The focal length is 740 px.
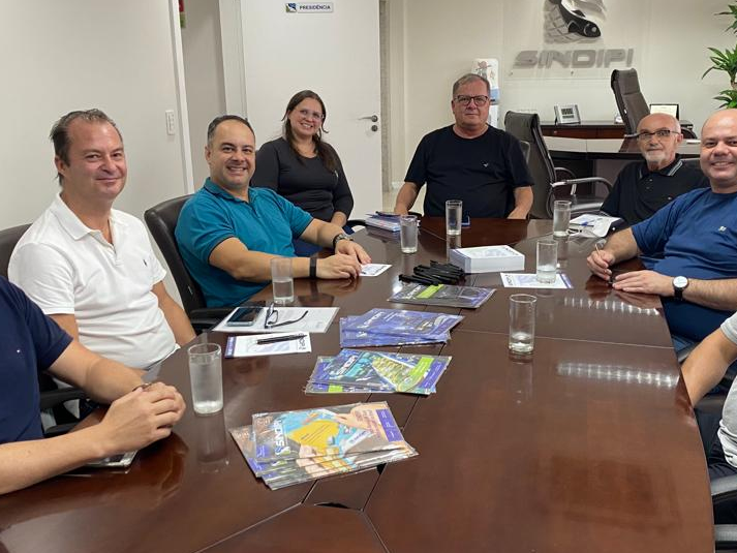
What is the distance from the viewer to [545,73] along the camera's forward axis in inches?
330

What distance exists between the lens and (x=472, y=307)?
2.10m

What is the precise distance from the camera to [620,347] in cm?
178

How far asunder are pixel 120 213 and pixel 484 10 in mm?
7059

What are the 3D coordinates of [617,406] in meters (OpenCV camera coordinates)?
(0.50, 0.26, 1.45)

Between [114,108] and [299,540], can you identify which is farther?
[114,108]

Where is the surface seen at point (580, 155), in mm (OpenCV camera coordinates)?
(1497, -854, 5171)

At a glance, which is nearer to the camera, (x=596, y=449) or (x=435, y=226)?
(x=596, y=449)

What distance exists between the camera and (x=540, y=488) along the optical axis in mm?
1167

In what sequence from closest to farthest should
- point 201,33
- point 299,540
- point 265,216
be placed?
point 299,540 → point 265,216 → point 201,33

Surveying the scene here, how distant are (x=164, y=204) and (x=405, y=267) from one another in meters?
0.91

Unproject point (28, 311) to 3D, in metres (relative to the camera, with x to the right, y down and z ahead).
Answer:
(-0.73, 0.08, 1.61)

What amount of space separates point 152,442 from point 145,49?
309 centimetres

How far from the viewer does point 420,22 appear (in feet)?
28.4

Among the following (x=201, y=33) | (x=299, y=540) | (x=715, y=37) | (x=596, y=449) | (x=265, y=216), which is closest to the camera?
(x=299, y=540)

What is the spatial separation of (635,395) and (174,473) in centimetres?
92

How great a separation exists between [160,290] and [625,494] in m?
1.66

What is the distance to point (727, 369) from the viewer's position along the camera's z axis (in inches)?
76.5

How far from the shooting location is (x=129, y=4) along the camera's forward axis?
3752 mm

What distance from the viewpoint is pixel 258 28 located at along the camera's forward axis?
194 inches

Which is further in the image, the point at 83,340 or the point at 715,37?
the point at 715,37

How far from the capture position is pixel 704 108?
26.6 feet

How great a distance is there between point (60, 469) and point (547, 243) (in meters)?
1.63
